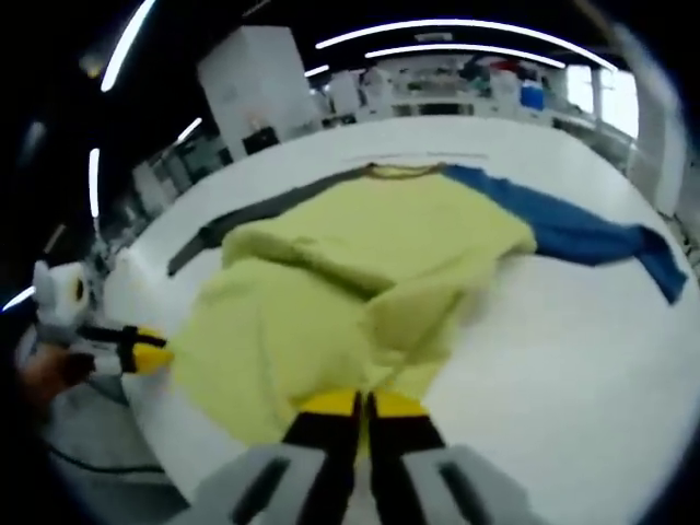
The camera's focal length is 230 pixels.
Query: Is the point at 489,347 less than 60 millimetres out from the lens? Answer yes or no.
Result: No
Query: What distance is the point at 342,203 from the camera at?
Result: 284 millimetres
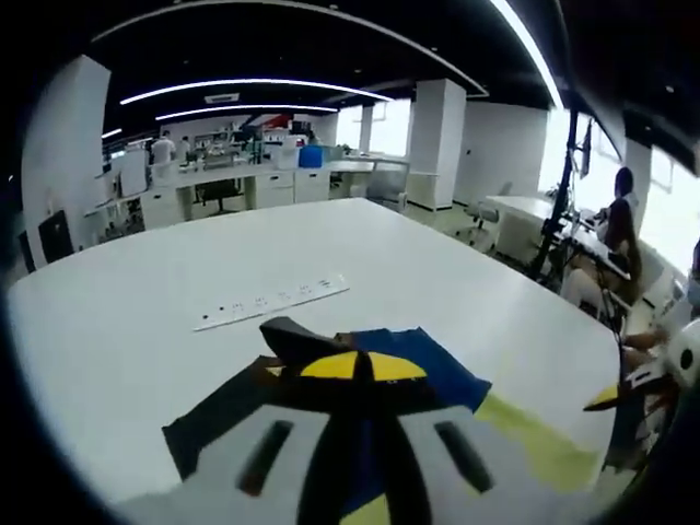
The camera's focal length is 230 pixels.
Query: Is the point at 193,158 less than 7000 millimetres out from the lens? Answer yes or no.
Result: Yes
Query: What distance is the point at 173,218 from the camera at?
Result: 1570 millimetres
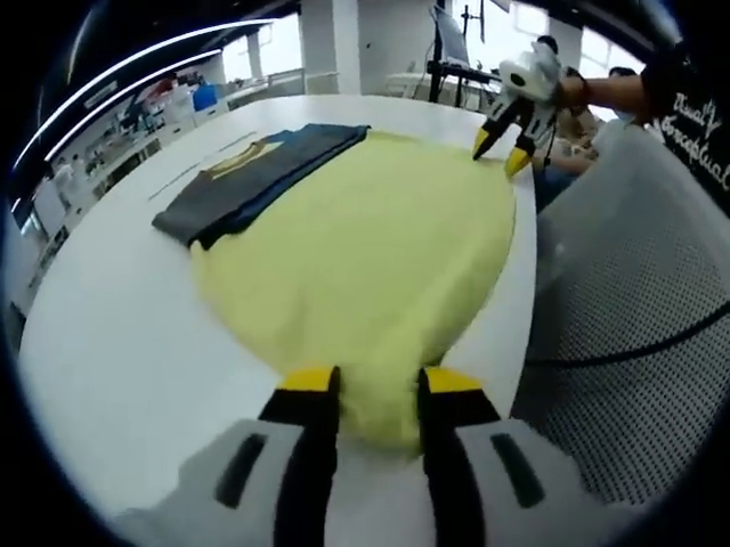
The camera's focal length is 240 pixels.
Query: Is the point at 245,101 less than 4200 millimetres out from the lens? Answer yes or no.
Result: Yes
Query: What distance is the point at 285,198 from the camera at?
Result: 240 millimetres
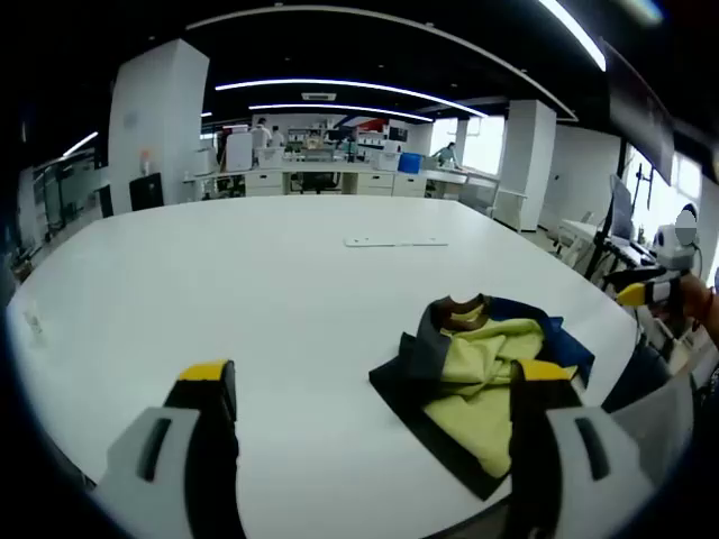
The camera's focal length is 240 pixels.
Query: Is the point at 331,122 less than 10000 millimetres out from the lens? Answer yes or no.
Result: Yes
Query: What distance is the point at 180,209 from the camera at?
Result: 830 millimetres
